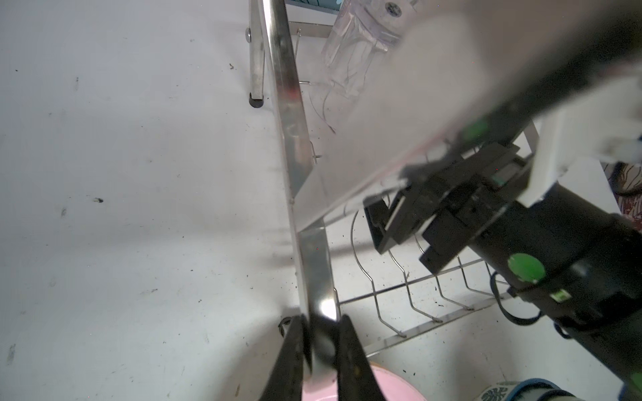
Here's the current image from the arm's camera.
jaw tips to the dish rack near (375, 286) forward along the tool axis (metres): 0.116
the pink plate near (391, 382) lateral displacement from the jaws (metres; count right as positive): +0.058
L/R of the dish rack near (375, 286) w.r.t. gripper: right
the pink plate near (391, 382) forward distance from tips along the tool axis (metres): 0.037
